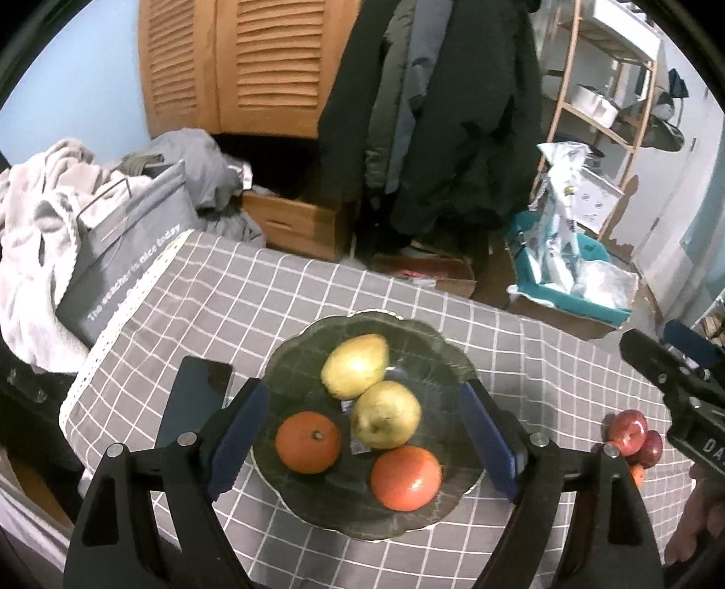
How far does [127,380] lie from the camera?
0.255m

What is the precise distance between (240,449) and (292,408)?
0.227 m

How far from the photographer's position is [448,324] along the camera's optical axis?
0.362 m

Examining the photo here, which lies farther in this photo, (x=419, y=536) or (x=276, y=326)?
(x=276, y=326)

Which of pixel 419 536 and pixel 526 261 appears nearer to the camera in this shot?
pixel 419 536

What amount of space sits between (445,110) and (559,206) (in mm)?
293

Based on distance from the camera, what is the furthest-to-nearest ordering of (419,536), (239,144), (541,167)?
(239,144) > (541,167) > (419,536)

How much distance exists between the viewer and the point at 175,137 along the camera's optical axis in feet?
1.746

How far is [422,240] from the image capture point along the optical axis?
2.893 ft

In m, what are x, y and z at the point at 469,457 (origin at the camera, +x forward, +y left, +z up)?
(0.233, -0.107, -0.161)

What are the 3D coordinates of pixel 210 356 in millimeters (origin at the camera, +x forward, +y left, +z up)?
(314, 193, -76)

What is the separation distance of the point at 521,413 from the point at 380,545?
8.55 inches

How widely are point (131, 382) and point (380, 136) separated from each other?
0.578 m

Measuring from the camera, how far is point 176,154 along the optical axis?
0.513 m

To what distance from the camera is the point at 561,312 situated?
1.647ft

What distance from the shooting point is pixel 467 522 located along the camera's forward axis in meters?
0.205

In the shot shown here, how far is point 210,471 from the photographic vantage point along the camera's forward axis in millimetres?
57

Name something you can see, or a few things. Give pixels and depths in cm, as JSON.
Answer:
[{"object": "dark phone", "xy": [194, 404], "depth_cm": 26.2}, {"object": "grey bag", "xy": [121, 266], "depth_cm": 31.5}, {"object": "dark green scalloped plate", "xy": [438, 358], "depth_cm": 30.8}]
